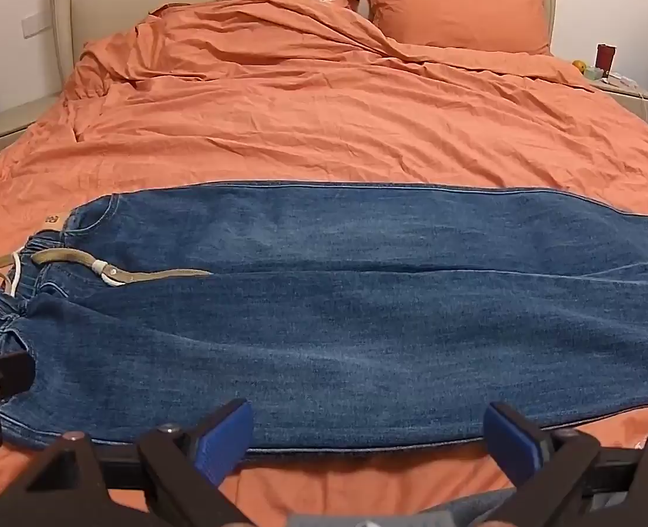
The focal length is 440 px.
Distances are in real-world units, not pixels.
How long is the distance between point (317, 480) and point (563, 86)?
1.273m

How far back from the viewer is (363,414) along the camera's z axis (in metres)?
0.332

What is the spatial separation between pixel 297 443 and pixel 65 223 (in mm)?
462

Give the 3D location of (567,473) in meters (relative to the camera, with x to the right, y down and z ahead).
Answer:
(0.043, 0.037, 0.064)

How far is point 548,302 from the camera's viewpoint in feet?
1.313

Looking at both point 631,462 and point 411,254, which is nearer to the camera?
point 631,462

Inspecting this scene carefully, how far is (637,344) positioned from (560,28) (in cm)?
180.0

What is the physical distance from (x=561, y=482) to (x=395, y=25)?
1512 mm

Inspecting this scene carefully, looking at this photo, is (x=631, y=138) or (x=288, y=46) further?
(x=288, y=46)

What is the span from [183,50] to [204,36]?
0.074 m

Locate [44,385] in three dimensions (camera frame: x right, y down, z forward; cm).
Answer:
(-26.8, 10.7, 34.4)

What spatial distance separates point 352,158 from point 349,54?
2.089 feet

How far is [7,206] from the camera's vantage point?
2.065ft

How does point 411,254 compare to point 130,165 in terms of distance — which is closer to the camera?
point 411,254

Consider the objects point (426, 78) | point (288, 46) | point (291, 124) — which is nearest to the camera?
point (291, 124)

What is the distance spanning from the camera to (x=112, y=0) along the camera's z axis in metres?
1.323

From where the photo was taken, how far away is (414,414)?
1.080 feet

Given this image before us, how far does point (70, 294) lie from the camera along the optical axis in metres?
0.457

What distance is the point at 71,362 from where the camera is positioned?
37.1cm

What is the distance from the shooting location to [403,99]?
36.90 inches

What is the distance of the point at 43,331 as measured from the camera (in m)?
0.392

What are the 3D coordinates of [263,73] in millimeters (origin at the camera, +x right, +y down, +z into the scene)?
(-167, -502, 1081)

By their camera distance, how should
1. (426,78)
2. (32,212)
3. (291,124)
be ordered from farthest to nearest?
(426,78), (291,124), (32,212)
